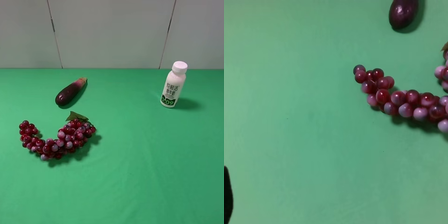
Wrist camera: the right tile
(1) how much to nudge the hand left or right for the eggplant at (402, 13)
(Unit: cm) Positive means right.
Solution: 9.6
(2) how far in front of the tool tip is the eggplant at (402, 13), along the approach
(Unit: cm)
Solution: 34.5
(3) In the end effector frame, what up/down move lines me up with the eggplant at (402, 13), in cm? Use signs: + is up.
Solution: 4.5
